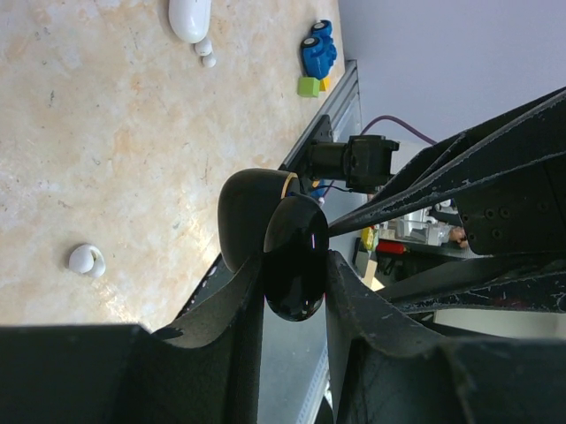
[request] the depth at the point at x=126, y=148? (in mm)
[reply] 308mm.
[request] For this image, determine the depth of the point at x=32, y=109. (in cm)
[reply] 23.9cm.
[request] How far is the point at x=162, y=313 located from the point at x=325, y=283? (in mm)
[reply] 278mm.
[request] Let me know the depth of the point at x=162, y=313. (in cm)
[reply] 36.9cm.
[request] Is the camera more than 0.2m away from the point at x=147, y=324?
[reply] Yes.
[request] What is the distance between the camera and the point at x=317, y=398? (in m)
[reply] 0.834m.
